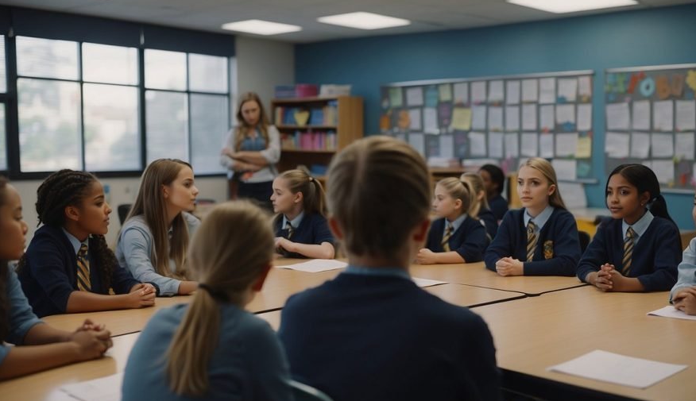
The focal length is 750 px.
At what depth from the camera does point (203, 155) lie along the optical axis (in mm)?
8531

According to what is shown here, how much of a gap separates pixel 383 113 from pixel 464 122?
3.56 feet

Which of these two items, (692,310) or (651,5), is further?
(651,5)

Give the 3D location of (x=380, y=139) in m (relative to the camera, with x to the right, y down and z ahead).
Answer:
(0.06, -0.11, 1.35)

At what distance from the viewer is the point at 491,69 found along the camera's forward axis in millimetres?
7471

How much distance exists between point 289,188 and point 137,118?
4458 millimetres

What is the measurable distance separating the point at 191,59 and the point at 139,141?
110 centimetres

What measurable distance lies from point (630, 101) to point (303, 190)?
148 inches

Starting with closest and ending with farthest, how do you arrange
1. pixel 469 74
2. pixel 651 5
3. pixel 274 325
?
pixel 274 325 → pixel 651 5 → pixel 469 74

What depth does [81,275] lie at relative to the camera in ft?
8.60

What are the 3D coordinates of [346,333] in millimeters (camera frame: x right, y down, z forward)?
(-2, 233, 1310)

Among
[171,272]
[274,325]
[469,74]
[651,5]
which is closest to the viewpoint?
[274,325]

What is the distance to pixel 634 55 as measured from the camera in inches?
255

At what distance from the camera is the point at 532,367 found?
1.76 metres

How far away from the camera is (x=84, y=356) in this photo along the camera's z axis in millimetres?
1877

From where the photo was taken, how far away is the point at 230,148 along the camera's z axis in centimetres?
730

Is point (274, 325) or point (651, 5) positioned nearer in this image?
point (274, 325)

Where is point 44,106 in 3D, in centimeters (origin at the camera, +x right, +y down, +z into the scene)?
(-287, -89, 723)

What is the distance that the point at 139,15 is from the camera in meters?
7.28

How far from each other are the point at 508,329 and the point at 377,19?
5563mm

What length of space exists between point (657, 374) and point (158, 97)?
23.3 ft

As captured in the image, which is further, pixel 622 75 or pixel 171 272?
pixel 622 75

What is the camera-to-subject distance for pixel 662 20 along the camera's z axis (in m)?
6.32
